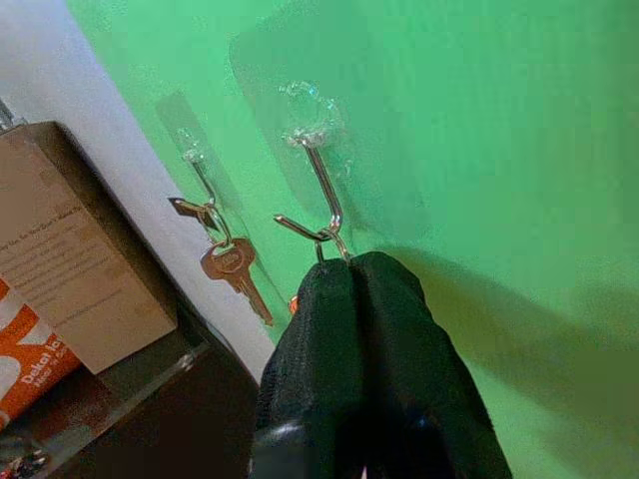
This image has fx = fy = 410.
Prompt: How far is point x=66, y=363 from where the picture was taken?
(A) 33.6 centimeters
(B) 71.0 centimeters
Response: B

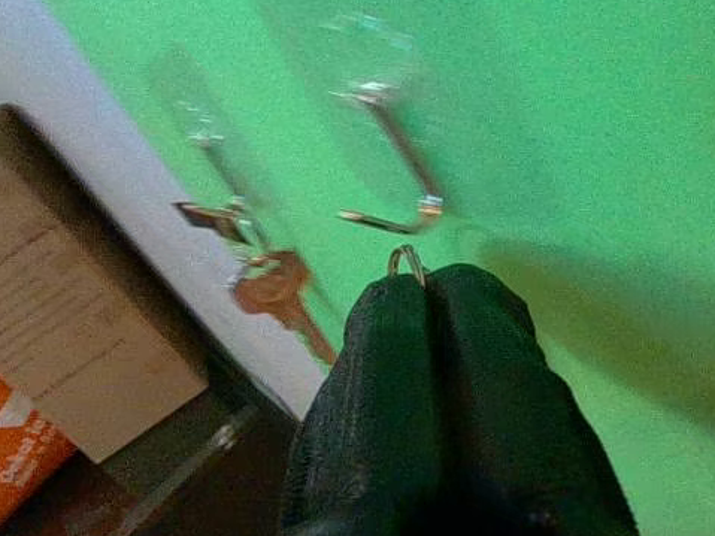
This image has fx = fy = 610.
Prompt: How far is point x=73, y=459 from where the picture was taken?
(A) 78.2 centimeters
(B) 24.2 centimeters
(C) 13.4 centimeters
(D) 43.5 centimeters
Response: A

